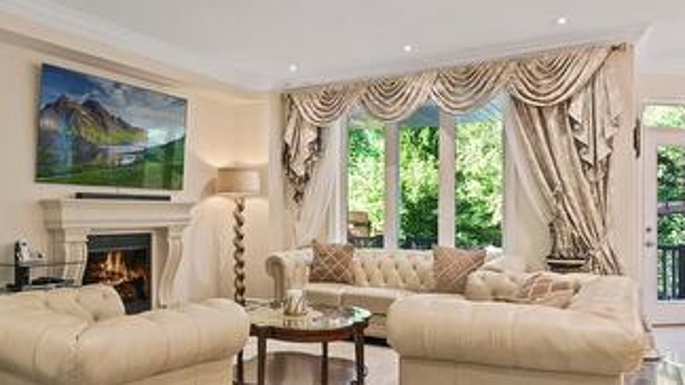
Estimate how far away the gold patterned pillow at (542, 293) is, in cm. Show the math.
Edge pixels: (518, 286), (576, 293)
Physical size ≈ 33.8 cm
Size in the image = sqrt((576 - 518)^2 + (293 - 286)^2) = 58 px
Focal length ≈ 540 px
Depth = focal length * physical size / size in the image = 540 * 33.8 / 58 = 314.7 cm
